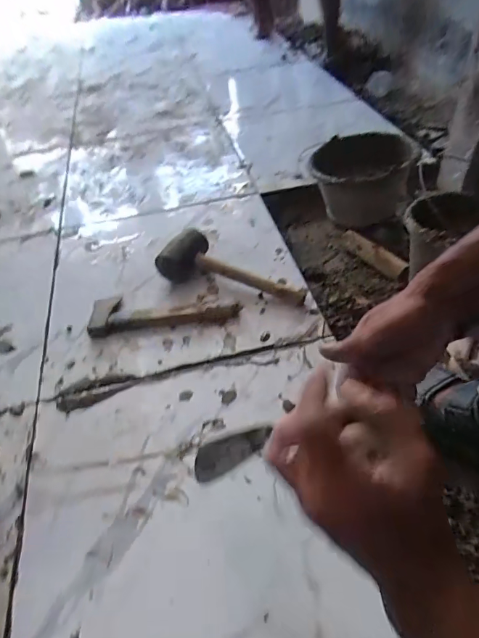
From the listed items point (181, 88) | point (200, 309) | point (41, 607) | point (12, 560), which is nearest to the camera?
point (41, 607)

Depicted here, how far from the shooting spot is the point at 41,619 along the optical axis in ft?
1.470

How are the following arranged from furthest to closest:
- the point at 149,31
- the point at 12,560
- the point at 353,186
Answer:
the point at 149,31 > the point at 353,186 > the point at 12,560

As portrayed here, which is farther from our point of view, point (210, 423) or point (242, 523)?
point (210, 423)

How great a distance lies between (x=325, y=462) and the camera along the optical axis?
8.10 inches

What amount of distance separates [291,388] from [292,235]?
472mm

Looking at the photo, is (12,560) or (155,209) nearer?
(12,560)

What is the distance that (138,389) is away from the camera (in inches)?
26.03

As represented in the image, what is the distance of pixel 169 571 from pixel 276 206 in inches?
34.34

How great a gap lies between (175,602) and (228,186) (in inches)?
36.47

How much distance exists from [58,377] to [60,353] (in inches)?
1.74

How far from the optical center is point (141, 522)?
51.9cm

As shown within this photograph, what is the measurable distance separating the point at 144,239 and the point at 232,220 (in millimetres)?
217

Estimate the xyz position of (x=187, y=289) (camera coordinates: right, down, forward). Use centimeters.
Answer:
(-10.5, -5.9, 82.7)

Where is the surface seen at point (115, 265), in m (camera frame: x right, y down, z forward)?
(-0.277, -0.119, 0.916)

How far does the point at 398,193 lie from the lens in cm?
94.2

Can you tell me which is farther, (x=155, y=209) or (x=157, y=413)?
(x=155, y=209)

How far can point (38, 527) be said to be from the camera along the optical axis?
50.7 centimetres

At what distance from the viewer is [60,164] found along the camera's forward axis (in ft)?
4.170

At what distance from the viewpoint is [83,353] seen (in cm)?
72.0

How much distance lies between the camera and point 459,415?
536mm

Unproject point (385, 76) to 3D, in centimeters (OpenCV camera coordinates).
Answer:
(56.3, -93.4, 157.4)

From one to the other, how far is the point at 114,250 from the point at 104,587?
675 mm
